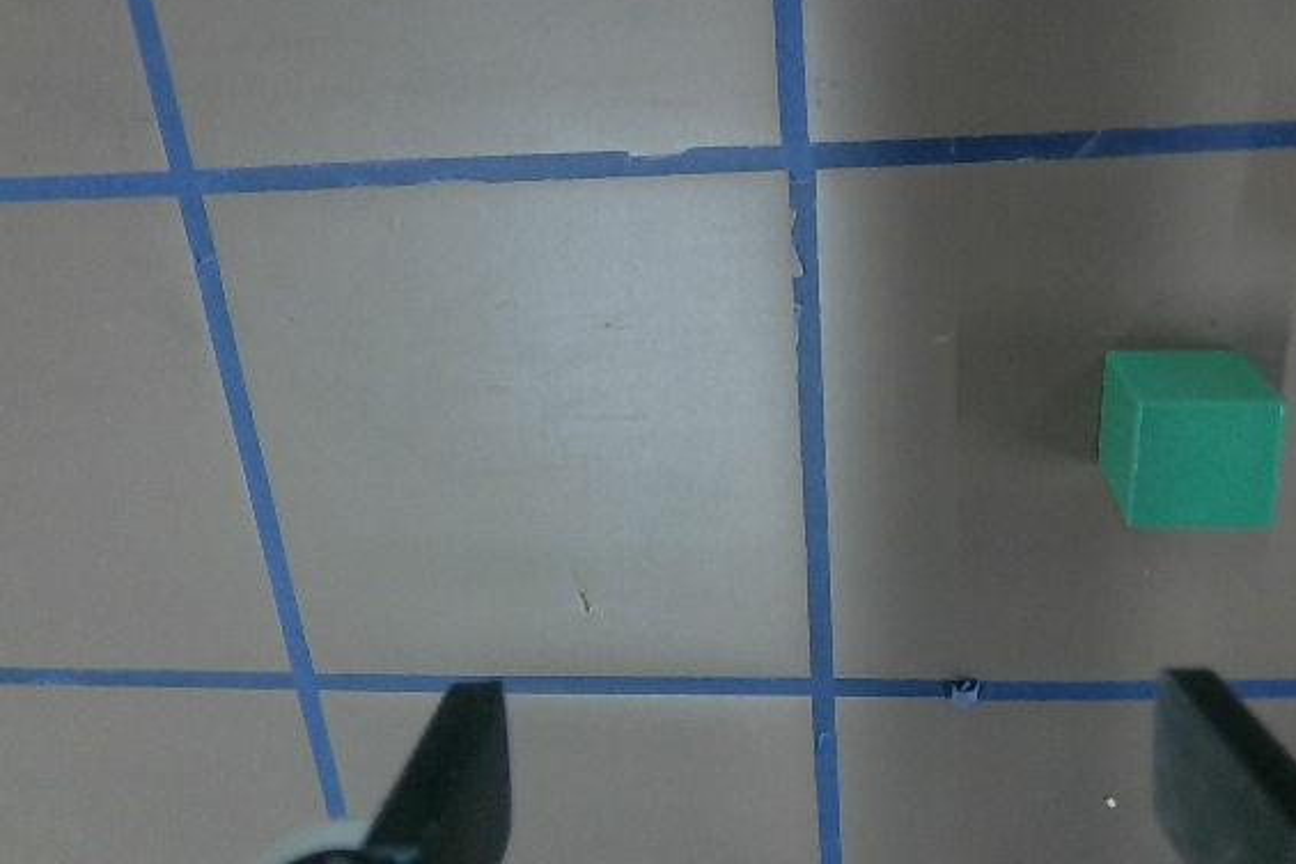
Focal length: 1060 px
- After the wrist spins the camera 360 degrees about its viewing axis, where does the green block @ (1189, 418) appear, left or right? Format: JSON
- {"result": "right"}
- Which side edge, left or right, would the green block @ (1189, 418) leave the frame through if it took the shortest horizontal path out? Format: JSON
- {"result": "right"}
